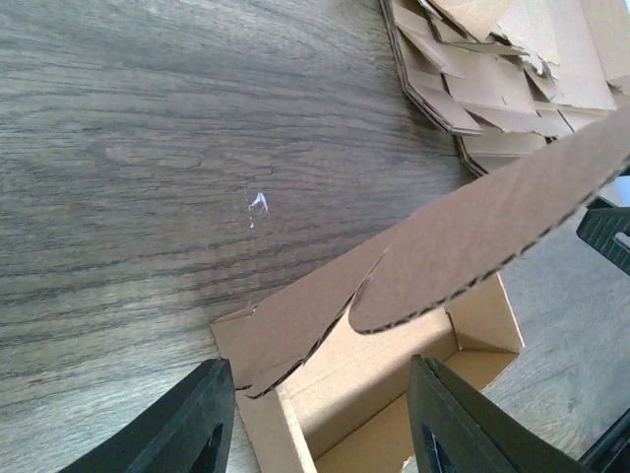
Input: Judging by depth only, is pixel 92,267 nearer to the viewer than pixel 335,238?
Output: Yes.
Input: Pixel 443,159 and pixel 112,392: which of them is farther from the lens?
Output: Pixel 443,159.
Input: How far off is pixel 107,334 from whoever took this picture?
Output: About 17.0 cm.
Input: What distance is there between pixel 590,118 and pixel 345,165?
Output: About 47.8 cm.
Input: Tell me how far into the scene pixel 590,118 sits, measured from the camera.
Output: About 55.0 cm.
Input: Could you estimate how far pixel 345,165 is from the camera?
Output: About 27.6 cm.
